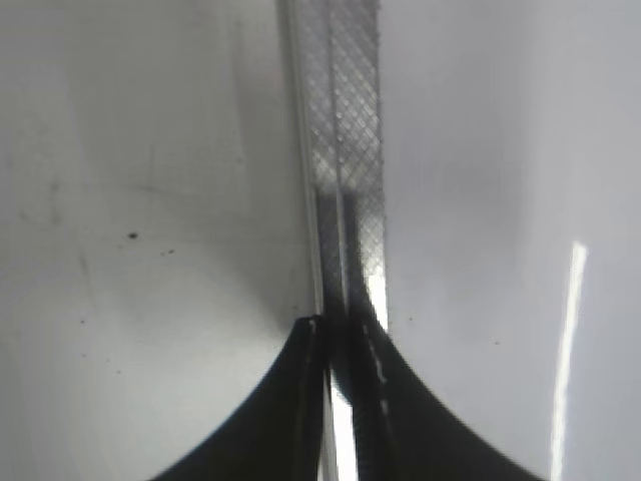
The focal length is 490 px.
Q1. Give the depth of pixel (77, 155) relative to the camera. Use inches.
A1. 4.0 in from the camera.

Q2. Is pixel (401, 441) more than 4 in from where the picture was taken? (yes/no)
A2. no

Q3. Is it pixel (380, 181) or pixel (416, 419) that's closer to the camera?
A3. Pixel (416, 419) is closer.

